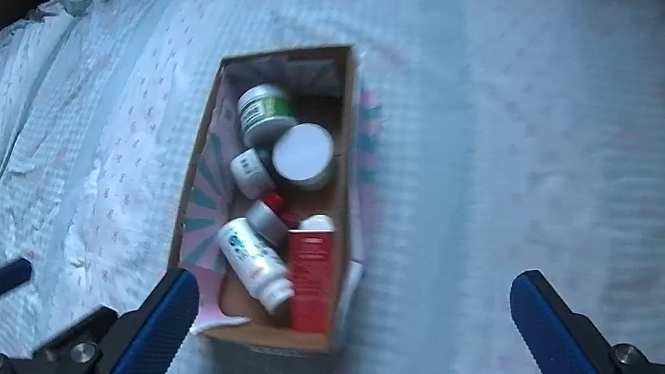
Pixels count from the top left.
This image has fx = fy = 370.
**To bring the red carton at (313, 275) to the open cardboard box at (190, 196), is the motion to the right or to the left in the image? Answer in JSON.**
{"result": "left"}

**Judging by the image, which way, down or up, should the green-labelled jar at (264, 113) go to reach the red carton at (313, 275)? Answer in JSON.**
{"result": "down"}

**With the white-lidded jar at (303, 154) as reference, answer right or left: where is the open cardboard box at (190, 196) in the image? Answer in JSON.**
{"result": "left"}

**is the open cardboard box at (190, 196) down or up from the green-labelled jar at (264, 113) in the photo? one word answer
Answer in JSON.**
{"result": "down"}

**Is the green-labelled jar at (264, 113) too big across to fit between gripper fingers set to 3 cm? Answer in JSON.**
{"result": true}

